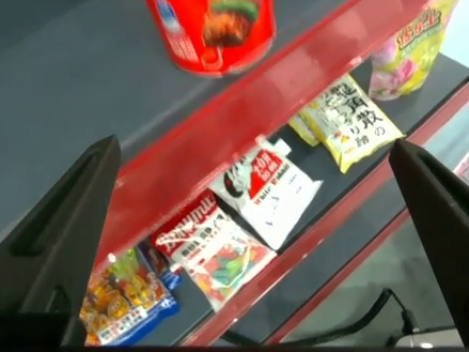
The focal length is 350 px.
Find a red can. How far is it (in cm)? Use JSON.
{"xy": [205, 15], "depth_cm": 16.0}
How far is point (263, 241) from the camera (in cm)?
57.3
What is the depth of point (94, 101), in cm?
20.0
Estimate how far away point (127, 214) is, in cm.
18.7
